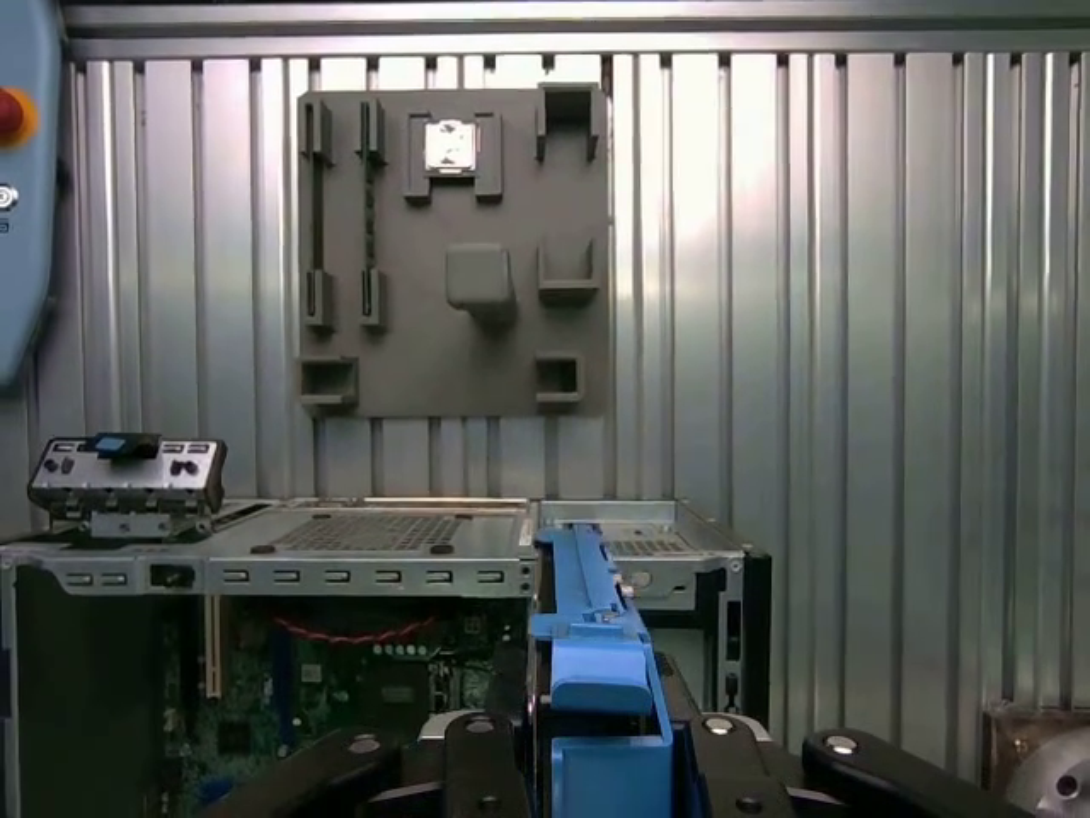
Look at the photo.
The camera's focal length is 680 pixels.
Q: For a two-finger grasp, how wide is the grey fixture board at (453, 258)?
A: 20.3 centimetres
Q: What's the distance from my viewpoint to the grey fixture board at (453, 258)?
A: 31.3 centimetres
